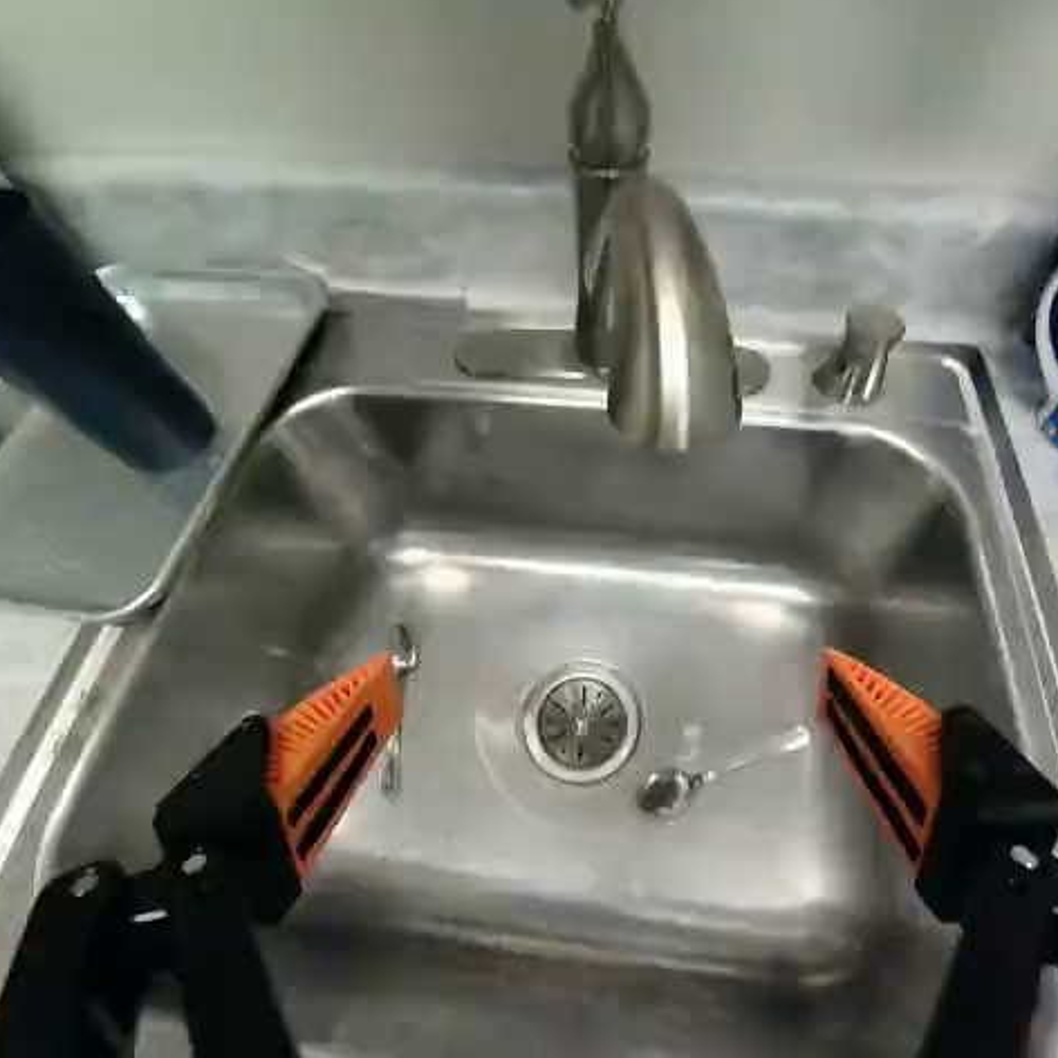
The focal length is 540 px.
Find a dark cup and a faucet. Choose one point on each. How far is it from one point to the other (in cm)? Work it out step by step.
Dark cup: pixel (48, 328), depth ~ 29.4 cm
Faucet: pixel (669, 353), depth ~ 19.0 cm
Gap across the image ~ 34.0 cm
Depth gap = 29.4 - 19.0 = 10.4 cm
Straight-line distance = sqrt(gap across the image**2 + depth gap**2) = sqrt(34.0**2 + 10.4**2) = 35.6 cm
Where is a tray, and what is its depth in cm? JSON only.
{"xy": [66, 523], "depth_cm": 37.7}
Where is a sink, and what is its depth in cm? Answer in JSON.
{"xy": [539, 891], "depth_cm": 44.8}
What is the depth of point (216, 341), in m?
0.465
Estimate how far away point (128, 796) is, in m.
0.323
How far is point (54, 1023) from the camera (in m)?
0.077
